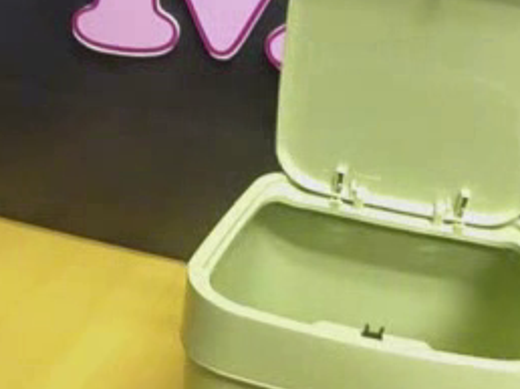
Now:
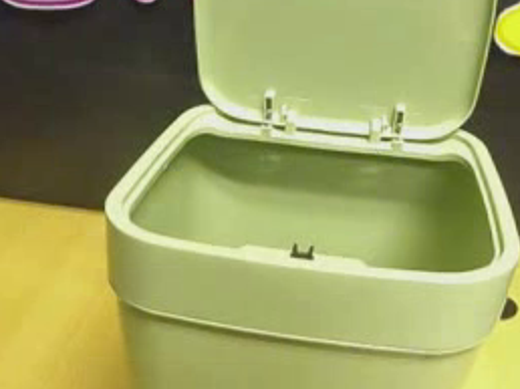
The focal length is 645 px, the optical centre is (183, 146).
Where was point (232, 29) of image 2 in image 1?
[316, 104]
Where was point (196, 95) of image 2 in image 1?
[271, 163]
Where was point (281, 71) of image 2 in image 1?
[356, 148]
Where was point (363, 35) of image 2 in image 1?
[440, 119]
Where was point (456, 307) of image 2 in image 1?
out of view
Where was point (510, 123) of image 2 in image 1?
out of view
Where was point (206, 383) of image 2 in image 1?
out of view
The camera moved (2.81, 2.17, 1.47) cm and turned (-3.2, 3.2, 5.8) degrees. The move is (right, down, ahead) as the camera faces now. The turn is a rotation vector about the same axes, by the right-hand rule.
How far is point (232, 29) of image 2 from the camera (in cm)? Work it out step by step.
In image 1: (316, 104)
Lens distortion: too large to triangulate
Depth ≈ 41.7 cm
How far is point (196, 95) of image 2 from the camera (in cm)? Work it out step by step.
In image 1: (271, 163)
Lens distortion: too large to triangulate
Depth ≈ 66.5 cm
